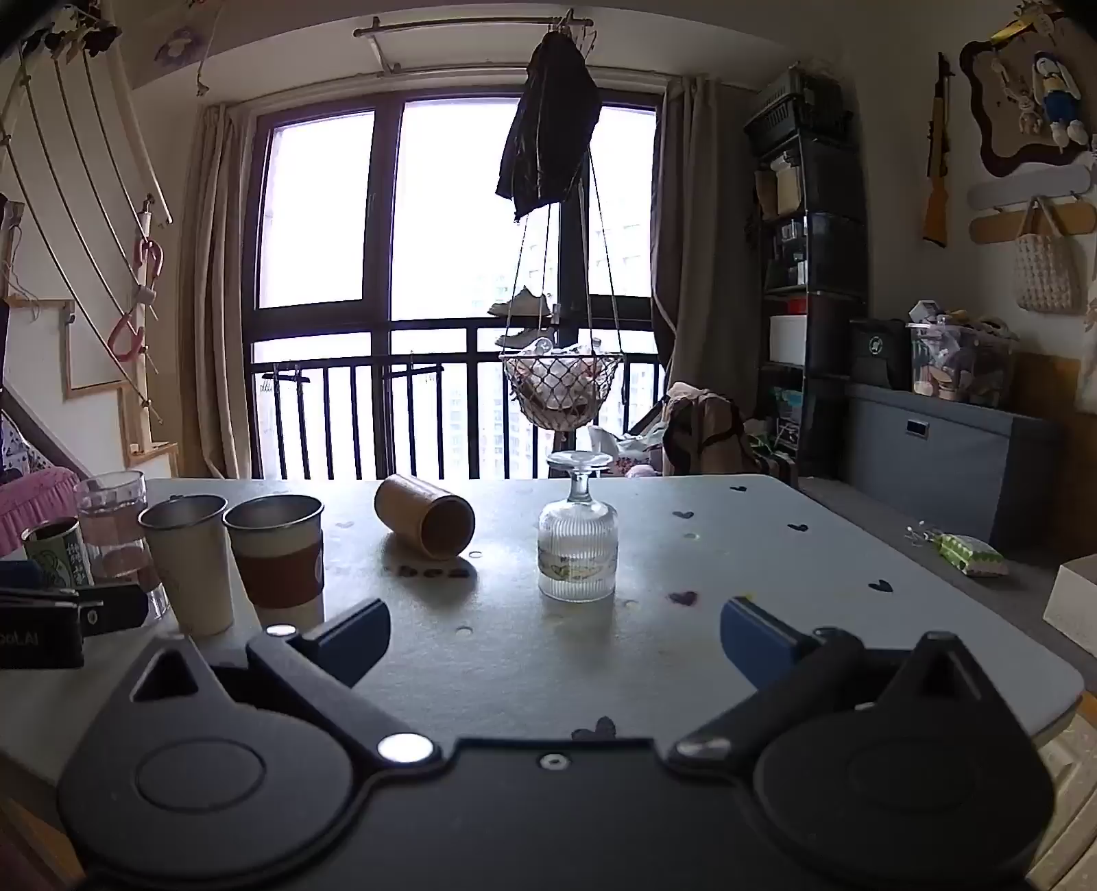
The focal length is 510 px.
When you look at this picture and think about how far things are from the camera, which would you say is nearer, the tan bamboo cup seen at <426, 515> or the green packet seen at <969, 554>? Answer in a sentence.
I'd say the tan bamboo cup.
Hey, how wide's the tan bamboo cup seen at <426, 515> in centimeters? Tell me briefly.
About 6.7 centimeters.
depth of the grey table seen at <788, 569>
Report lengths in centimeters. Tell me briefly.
Close to 48.1 centimeters.
